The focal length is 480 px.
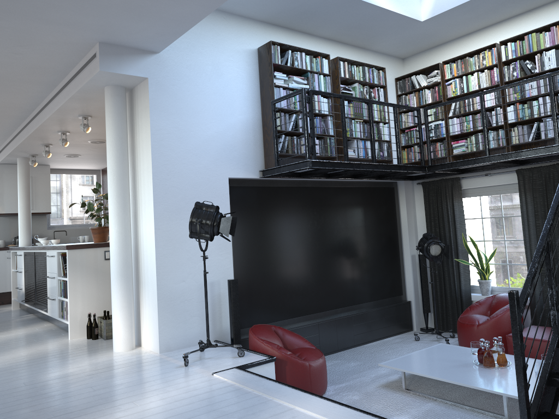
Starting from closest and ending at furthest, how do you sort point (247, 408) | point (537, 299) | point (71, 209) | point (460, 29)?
point (247, 408) < point (537, 299) < point (460, 29) < point (71, 209)

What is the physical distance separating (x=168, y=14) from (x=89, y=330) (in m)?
4.01

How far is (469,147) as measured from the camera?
277 inches

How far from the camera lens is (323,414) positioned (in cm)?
317

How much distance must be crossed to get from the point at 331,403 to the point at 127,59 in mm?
3994

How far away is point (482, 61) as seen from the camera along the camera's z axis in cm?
686

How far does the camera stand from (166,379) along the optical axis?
165 inches

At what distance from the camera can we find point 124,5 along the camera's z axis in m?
4.30

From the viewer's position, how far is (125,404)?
364 cm

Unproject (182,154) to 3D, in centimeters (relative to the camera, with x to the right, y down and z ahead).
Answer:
(-111, -41, 553)

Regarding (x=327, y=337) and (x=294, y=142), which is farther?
(x=327, y=337)

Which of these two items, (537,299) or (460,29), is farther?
(460,29)

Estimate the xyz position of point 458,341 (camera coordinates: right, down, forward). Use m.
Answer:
(2.41, 2.03, 6.50)

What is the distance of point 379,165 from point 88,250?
3972mm

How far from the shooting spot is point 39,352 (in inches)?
219

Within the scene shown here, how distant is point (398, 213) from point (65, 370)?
212 inches

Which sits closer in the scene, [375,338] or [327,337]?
[327,337]

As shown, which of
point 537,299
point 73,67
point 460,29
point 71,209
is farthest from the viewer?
point 71,209

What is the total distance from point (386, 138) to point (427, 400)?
387 centimetres

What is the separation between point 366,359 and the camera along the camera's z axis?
6322mm

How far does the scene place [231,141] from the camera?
5961mm

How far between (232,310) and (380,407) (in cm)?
188

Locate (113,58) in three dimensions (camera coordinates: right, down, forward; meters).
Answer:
(-1.77, -1.41, 5.15)
